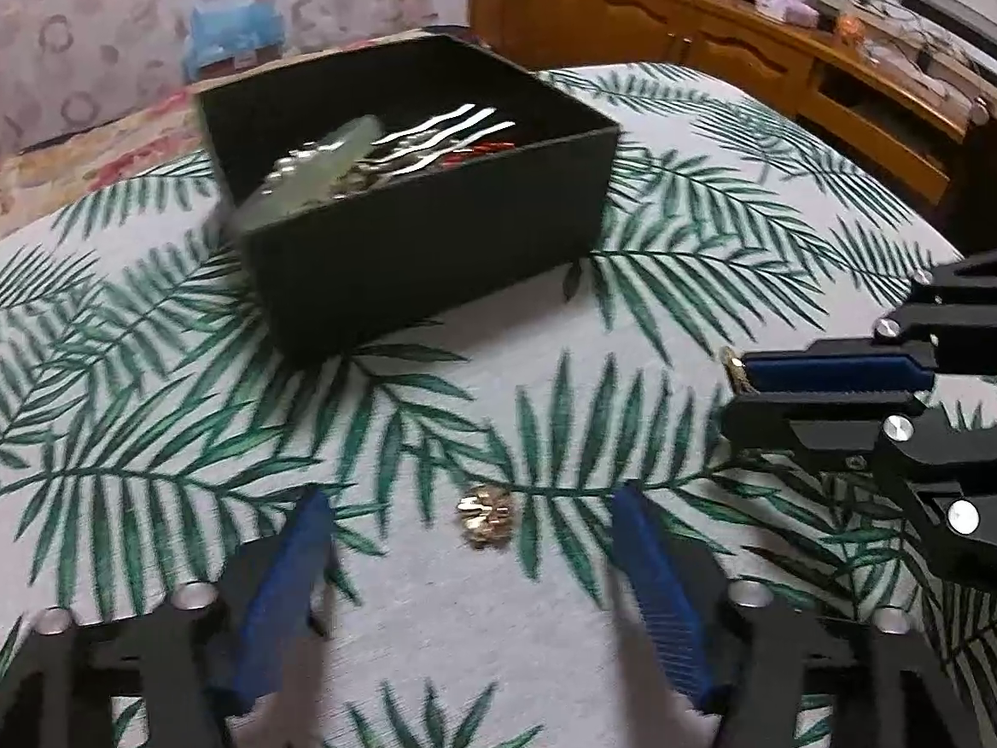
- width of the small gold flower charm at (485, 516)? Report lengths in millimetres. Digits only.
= 14
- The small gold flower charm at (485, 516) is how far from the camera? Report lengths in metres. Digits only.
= 0.133
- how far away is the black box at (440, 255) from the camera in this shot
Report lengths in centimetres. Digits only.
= 16.0
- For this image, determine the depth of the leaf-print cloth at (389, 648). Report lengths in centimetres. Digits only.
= 11.2
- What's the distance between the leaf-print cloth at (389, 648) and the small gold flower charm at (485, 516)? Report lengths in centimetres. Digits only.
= 4.3
